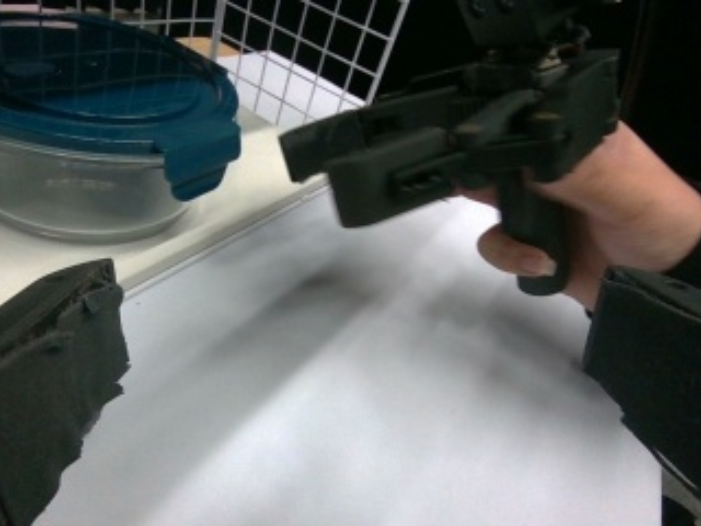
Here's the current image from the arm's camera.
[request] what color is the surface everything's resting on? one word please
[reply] white
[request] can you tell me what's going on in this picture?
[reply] a person's hand holds a black gripper-like device over a white surface, with a clear lidded container and a white wire grid off to the left.
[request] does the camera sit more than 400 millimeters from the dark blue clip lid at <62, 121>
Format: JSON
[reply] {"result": false}
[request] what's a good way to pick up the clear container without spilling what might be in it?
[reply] hold it by the sides and keep it level
